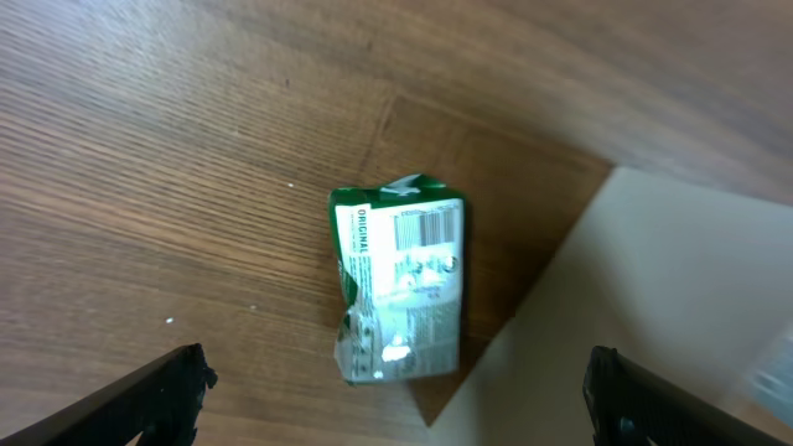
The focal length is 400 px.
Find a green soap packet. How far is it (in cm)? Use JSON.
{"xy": [399, 295], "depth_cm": 17.0}
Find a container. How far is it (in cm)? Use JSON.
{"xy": [675, 285], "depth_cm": 15.0}
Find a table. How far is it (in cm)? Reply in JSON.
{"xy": [186, 148], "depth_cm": 16.7}
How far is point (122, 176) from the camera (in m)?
0.166
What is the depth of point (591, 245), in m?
0.196
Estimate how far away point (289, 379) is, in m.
0.211
